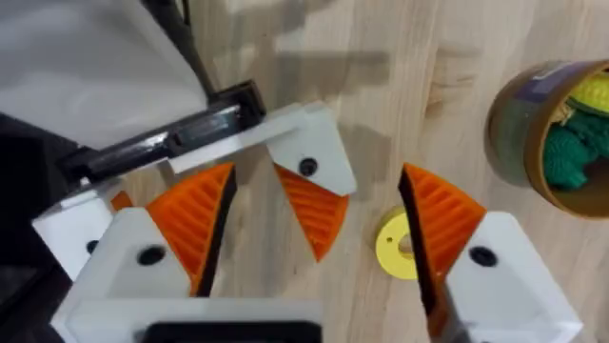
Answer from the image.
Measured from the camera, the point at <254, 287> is 414 mm away.
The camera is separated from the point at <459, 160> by 389 mm.
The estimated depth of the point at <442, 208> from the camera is 146 mm.
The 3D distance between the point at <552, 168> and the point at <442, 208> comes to 256 mm.
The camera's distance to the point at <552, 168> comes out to 331 mm.
